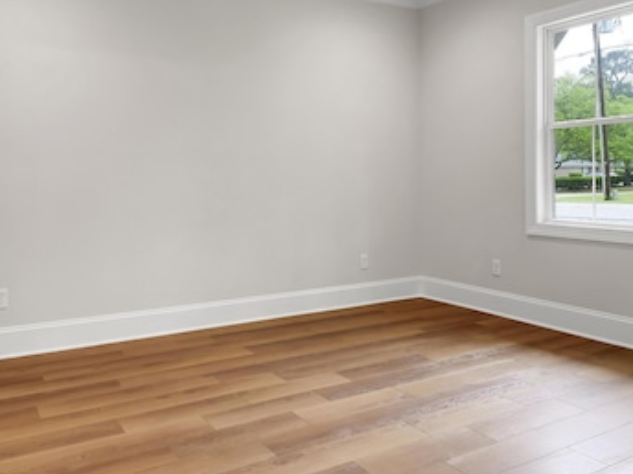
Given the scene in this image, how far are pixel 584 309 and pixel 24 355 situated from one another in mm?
3808

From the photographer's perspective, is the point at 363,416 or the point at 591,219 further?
the point at 591,219

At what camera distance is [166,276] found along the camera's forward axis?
4.24 metres

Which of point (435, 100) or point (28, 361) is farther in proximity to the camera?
point (435, 100)

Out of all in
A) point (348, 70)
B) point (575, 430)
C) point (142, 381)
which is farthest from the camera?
point (348, 70)

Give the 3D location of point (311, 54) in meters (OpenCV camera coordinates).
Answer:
(-0.04, -1.55, 4.78)

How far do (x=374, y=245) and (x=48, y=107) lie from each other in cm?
292

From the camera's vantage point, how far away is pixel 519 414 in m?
2.88

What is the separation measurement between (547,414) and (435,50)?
137 inches

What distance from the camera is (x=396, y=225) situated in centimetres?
539

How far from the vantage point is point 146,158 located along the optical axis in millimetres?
4084

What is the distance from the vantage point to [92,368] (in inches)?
138

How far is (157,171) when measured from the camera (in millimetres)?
4142

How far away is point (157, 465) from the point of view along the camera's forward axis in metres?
2.36

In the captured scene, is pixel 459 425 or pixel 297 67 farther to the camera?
pixel 297 67

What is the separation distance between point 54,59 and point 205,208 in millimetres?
1469

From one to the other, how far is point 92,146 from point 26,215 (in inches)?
24.6

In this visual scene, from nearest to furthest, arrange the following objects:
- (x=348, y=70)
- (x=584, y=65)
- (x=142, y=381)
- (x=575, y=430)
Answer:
(x=575, y=430) < (x=142, y=381) < (x=584, y=65) < (x=348, y=70)

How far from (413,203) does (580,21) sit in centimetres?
208

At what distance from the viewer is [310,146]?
484cm

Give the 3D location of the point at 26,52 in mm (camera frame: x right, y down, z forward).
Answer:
(-1886, -1203, 3609)

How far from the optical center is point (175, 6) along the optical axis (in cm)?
411

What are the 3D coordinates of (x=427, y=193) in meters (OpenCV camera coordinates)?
(1.03, -0.42, 5.44)
